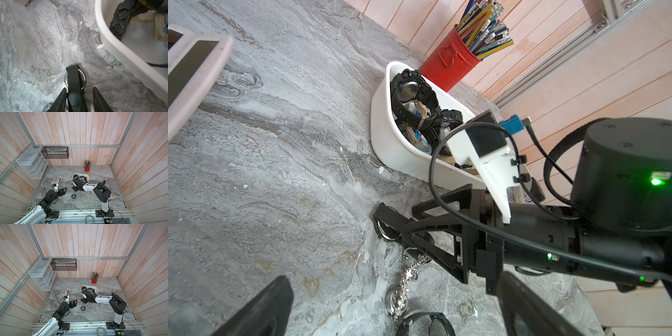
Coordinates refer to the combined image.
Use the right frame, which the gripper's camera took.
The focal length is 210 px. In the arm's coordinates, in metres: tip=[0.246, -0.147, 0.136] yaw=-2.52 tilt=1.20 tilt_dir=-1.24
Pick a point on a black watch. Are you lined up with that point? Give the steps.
Black watch: at (428, 332)
Spot straight below the gripper: (308, 304)
Error right in the image ≈ 0.136 m
Error up in the image ≈ -0.018 m
Image right, in the arm's axes = (cos(yaw), sin(yaw)) = (cos(-2.52), sin(-2.52)) = (-0.813, -0.582)
Image up, in the arm's axes = (-sin(yaw), cos(yaw)) = (0.582, -0.813)
Move = error right · image right + error up · image up = 0.136 · (-0.813, -0.582) + (-0.018) · (0.582, -0.813) = (-0.121, -0.065) m
Goal = tip + move = (0.246, -0.147) + (-0.121, -0.065) = (0.125, -0.212) m
Distance to move = √((-0.121)² + (-0.065)²) = 0.137 m
Lined up (within 0.02 m)? 0.137 ≥ 0.02, so no
